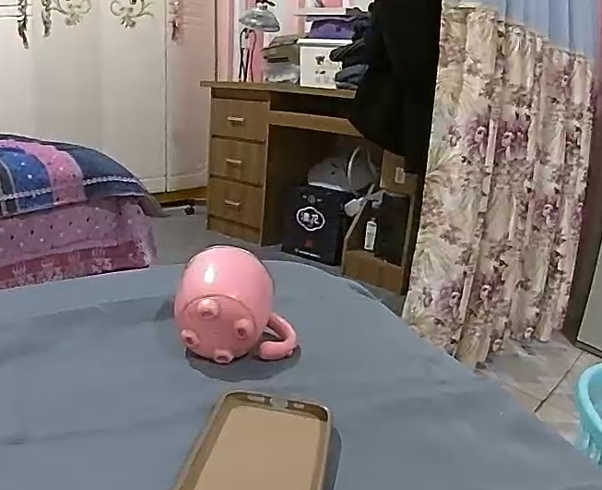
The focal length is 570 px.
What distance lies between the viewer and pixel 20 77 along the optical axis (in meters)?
2.430

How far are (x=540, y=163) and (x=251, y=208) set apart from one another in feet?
4.700

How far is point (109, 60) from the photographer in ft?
9.163

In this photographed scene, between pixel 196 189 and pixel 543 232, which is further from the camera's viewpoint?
pixel 196 189

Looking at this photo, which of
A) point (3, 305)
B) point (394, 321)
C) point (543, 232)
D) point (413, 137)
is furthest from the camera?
point (413, 137)

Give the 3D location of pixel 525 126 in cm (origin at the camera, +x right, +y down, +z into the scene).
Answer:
(59.2, -32.4, 139.2)

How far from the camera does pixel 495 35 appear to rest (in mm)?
1223

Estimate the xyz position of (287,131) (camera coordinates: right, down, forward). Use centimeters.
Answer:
(-4.7, -51.3, 255.7)

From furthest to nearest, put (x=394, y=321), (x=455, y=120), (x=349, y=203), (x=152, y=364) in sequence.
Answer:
(x=349, y=203)
(x=455, y=120)
(x=394, y=321)
(x=152, y=364)

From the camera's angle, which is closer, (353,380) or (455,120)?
(353,380)

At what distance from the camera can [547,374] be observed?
5.477 feet

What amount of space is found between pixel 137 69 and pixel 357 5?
3.983ft

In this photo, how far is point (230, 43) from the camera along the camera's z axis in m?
3.270

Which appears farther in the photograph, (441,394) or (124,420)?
(441,394)

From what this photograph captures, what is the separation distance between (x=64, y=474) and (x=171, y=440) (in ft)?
0.234

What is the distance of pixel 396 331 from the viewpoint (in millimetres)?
535

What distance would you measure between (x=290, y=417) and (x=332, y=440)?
0.032 m

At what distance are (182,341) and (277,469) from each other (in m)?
0.176

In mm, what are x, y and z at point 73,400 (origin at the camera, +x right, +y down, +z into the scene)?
(-152, 103, 351)

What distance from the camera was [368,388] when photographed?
0.422 metres

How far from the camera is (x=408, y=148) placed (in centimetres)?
188.3

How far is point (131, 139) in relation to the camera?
2997mm

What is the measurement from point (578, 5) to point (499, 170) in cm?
71.0
